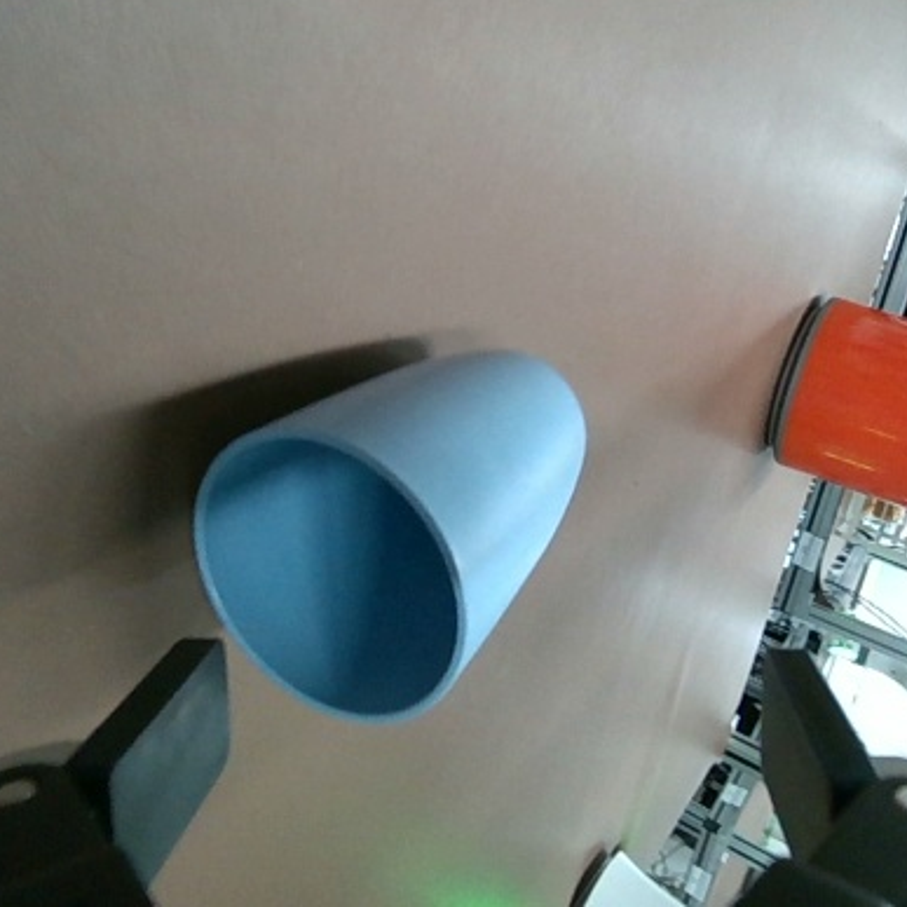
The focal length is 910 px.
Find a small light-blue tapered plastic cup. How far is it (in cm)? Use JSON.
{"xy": [371, 530], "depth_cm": 26.7}
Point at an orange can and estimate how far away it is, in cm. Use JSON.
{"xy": [898, 408], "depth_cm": 83.1}
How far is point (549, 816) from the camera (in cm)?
62.2
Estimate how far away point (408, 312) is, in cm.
28.4
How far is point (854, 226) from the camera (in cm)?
98.4
